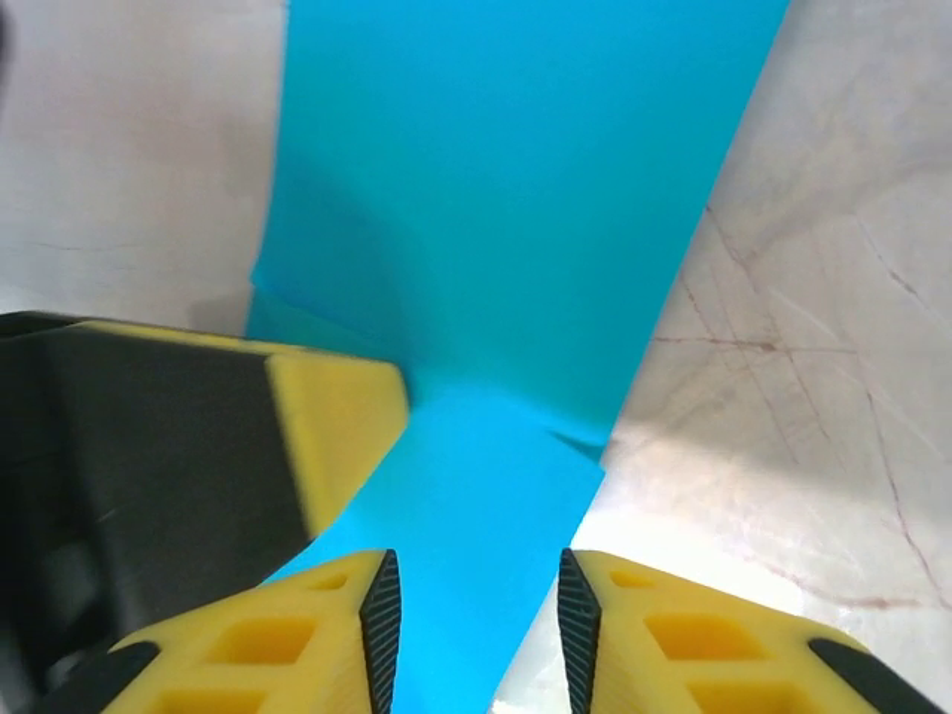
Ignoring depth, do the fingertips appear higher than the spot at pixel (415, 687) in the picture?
Yes.
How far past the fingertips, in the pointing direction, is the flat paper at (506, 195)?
2.2 in.
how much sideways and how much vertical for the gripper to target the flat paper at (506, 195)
Right by 0.2 in and up by 1.9 in.
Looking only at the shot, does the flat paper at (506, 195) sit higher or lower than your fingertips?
Higher.
